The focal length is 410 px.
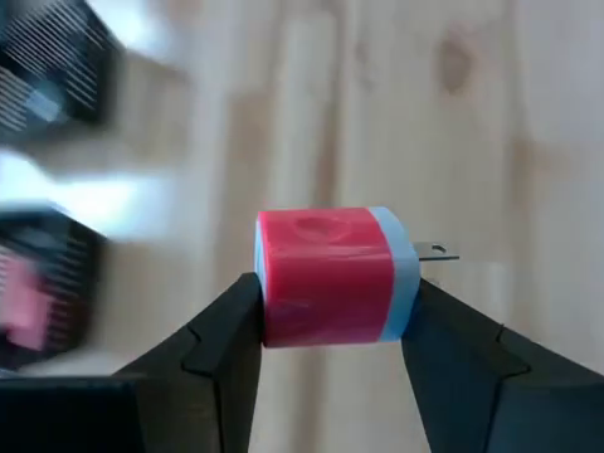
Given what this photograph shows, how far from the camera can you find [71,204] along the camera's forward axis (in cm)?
33.9

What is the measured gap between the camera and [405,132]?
0.233 meters

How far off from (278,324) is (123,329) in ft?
0.784

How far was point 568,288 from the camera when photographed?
18.6cm

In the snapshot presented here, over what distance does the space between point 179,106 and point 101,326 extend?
176 millimetres

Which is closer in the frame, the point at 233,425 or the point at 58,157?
the point at 233,425

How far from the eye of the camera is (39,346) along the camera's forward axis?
0.851 feet

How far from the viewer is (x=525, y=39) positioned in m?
0.217

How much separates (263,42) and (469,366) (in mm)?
276

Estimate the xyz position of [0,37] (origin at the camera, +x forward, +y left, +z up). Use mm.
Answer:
(361, 275, 173)

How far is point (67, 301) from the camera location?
27.7 cm

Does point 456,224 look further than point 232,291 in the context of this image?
Yes

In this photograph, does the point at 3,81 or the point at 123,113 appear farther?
the point at 3,81

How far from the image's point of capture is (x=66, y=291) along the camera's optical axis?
276 mm

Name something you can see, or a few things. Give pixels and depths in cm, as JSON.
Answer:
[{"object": "red-and-white plug adapter", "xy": [334, 276], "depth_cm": 8.6}]

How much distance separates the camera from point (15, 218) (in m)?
0.291

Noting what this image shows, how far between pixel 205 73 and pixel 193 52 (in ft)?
0.086

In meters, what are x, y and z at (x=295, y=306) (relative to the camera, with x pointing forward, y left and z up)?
(0.087, 0.002, -0.017)
